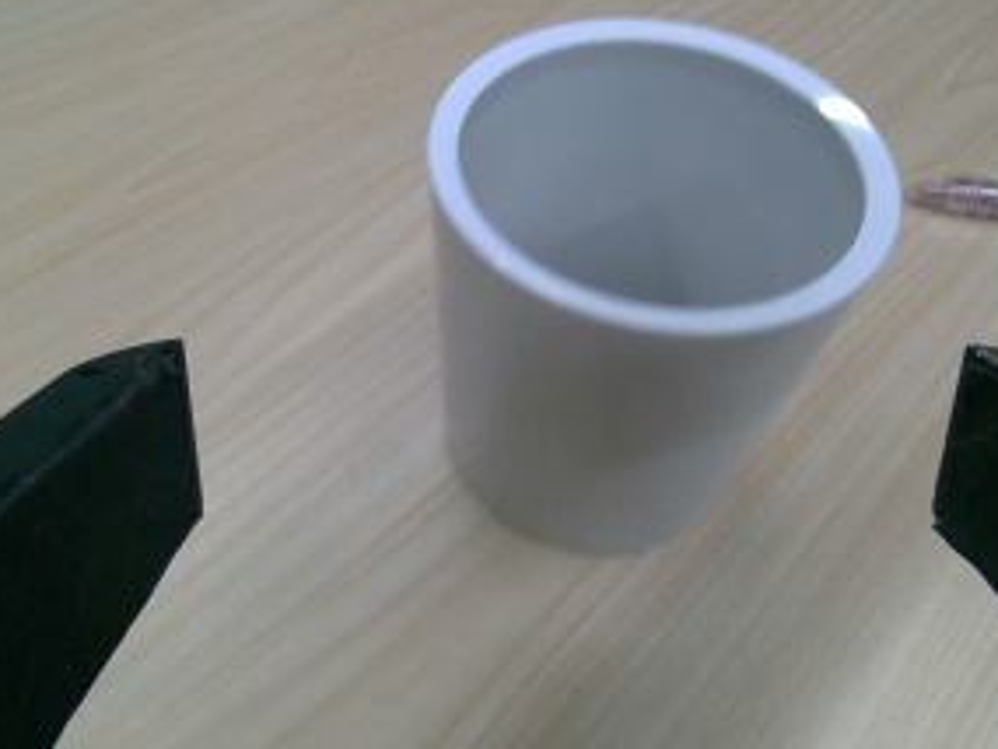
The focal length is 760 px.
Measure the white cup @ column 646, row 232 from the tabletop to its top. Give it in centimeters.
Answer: 9.5 centimetres.
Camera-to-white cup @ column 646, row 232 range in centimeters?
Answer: 20.0 centimetres.
